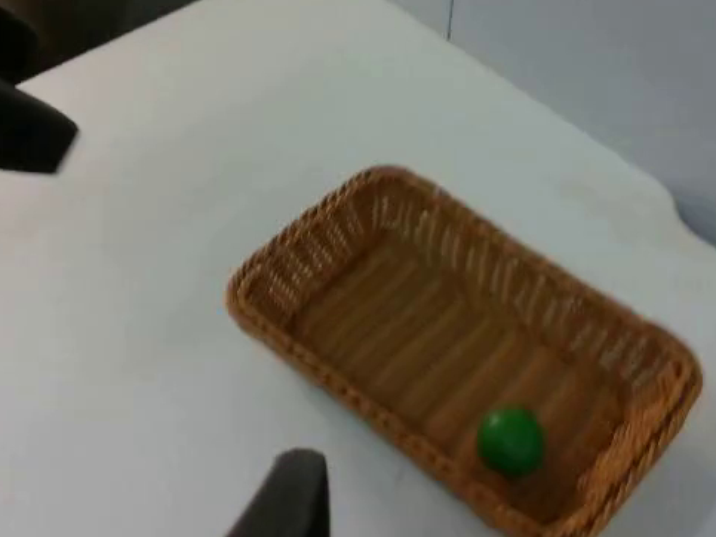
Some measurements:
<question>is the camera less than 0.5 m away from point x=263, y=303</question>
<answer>Nope.</answer>
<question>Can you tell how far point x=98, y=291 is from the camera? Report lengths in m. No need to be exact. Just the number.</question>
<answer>0.73</answer>
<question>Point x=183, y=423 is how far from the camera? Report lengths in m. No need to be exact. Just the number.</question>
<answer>0.65</answer>
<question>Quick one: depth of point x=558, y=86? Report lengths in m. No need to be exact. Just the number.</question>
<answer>0.83</answer>
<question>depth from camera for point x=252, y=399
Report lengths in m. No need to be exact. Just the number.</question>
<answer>0.66</answer>
